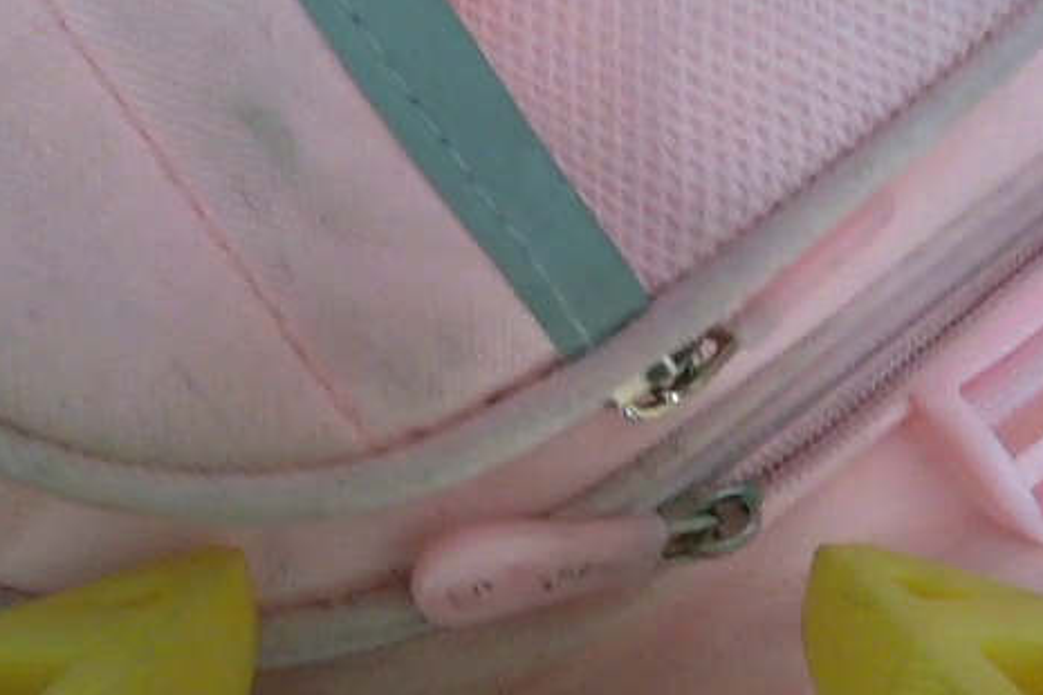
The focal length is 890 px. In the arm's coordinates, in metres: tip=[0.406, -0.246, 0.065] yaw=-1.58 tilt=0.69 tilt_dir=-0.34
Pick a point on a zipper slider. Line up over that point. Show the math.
Zipper slider: pixel (485, 572)
Where the gripper would land: (527, 590)
Offset right in the picture ≈ -0.005 m
Offset up in the picture ≈ 0.002 m
Picture right, in the arm's axes = (cos(yaw), sin(yaw)) = (cos(-1.58), sin(-1.58)) = (-0.009, -1.000)
Picture up, in the arm's axes = (-sin(yaw), cos(yaw)) = (1.000, -0.009)
Move = offset right × picture right + offset up × picture up = -0.005 × (-0.009, -1.000) + 0.002 × (1.000, -0.009) = (0.002, 0.005) m
New position = tip + move = (0.406, -0.246) + (0.002, 0.005) = (0.408, -0.241) m
Distance to move = √(0.002² + 0.005²) = 0.005 m
Lined up before moving (within 0.02 m)? 0.005 < 0.02, so yes
